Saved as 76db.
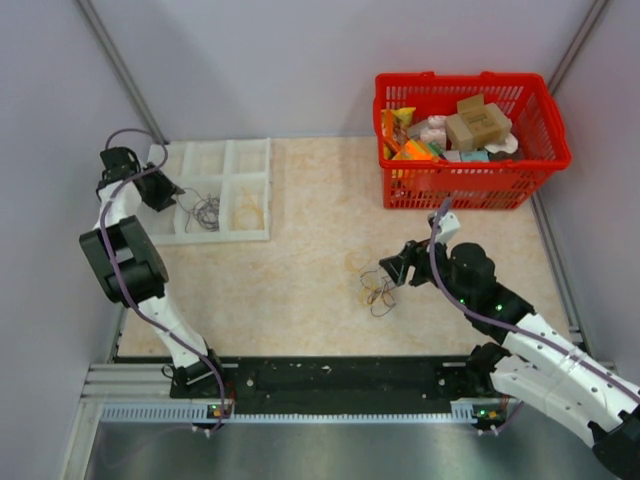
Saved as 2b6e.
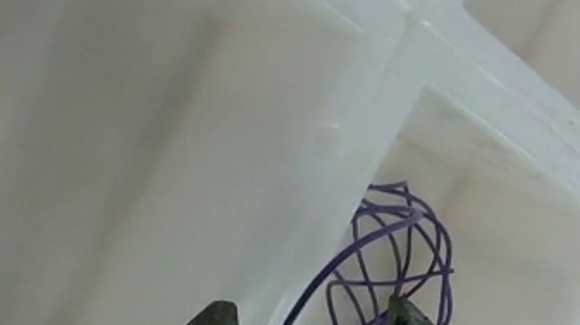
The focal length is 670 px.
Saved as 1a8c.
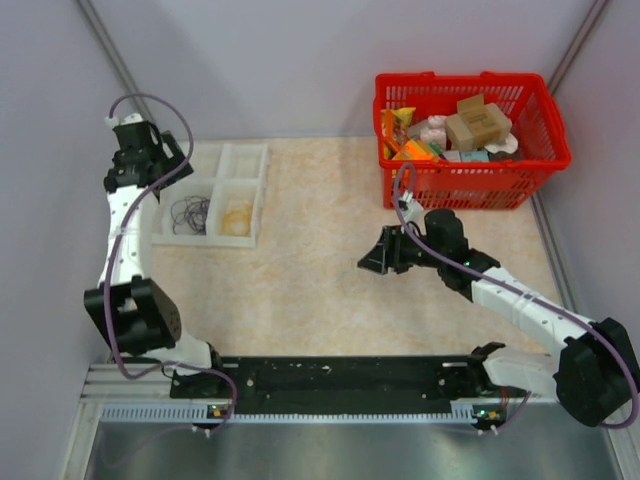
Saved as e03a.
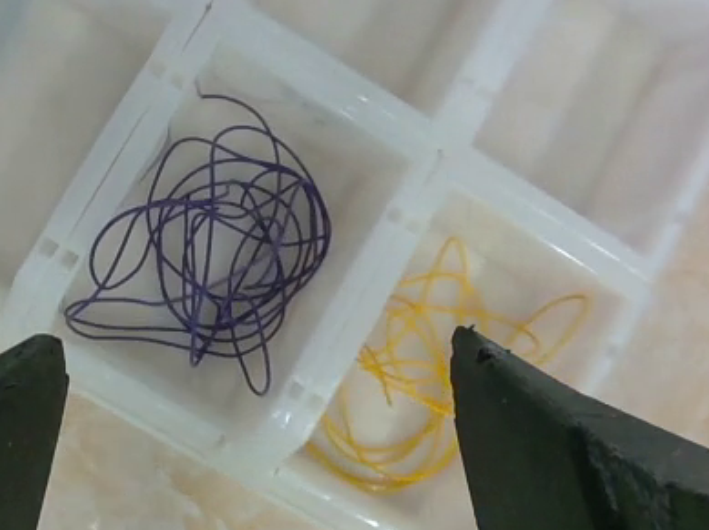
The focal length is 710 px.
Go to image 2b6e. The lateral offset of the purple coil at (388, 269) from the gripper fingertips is 3.1 cm to the right.
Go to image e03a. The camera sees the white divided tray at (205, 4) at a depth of 30.6 cm.
